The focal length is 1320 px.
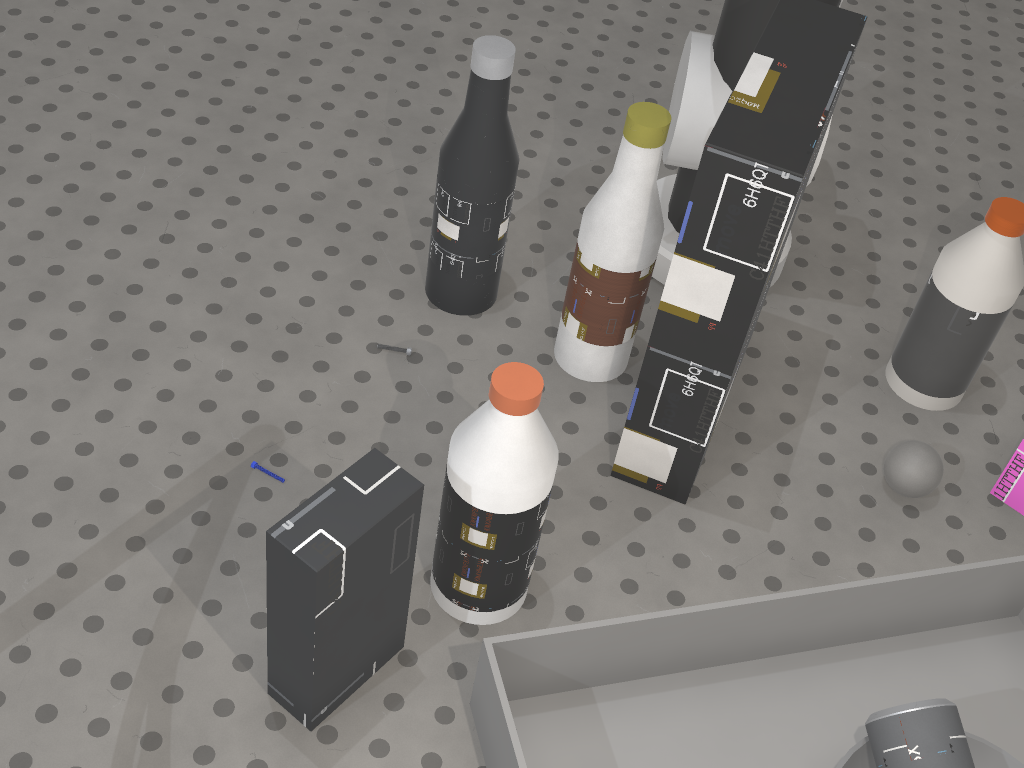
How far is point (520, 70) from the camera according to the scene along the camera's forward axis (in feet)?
4.337

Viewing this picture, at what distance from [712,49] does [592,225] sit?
19.1 centimetres

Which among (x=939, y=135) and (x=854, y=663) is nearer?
(x=854, y=663)

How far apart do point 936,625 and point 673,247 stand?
0.379 m

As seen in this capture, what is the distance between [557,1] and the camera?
4.671 ft

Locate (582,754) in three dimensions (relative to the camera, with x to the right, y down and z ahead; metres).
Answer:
(0.043, 0.227, 0.806)

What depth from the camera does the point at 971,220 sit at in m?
1.245

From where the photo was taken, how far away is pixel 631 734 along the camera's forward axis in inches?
32.28

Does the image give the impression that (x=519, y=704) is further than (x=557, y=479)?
No

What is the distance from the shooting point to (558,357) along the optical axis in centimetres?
103.8

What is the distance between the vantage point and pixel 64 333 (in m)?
0.996

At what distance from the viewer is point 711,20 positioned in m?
1.438

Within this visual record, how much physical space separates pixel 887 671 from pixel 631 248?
0.337 m

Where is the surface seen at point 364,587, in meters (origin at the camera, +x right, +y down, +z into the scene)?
(-0.083, 0.114, 0.739)

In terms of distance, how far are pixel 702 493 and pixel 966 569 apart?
19.7 centimetres

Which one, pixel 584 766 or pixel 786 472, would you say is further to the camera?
pixel 786 472

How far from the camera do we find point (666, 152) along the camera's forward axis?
1.057 m
